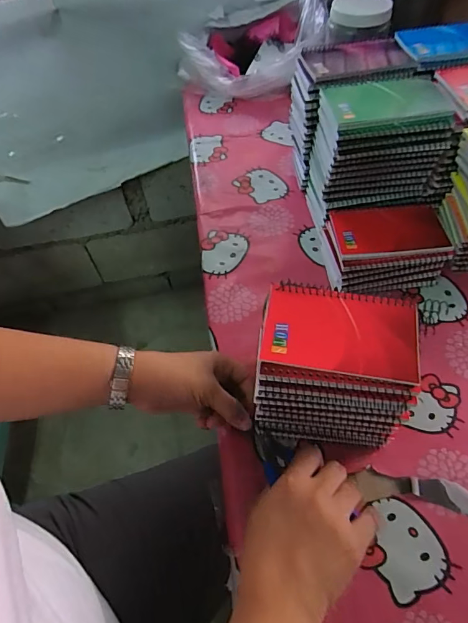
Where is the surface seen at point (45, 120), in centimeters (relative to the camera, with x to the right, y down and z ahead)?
(-42.7, -43.4, 91.8)

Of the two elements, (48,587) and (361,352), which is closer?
(48,587)

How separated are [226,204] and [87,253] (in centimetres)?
73.4

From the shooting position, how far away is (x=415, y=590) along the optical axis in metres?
0.347

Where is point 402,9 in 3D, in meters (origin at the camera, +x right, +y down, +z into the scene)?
(0.279, -0.502, 0.672)

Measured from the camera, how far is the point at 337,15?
658mm

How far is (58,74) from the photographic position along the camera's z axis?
0.874m

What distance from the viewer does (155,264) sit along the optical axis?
1.316m

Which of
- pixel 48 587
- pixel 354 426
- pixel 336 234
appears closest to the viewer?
pixel 48 587

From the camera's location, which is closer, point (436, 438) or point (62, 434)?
point (436, 438)

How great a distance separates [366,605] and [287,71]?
79.7 centimetres

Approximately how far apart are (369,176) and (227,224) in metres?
0.209

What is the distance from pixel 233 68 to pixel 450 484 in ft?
2.506

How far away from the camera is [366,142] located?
452mm

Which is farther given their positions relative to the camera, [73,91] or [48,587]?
[73,91]

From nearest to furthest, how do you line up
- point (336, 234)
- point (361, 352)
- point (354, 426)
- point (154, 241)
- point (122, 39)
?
point (361, 352) → point (354, 426) → point (336, 234) → point (122, 39) → point (154, 241)

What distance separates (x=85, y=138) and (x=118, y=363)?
0.795m

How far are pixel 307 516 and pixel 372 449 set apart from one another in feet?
0.455

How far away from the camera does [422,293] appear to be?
20.18 inches

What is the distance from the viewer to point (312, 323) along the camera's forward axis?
361 mm

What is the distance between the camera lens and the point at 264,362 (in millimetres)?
349

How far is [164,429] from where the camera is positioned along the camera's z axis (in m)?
1.134

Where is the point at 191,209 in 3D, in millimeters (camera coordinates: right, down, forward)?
(-121, -294, 1164)
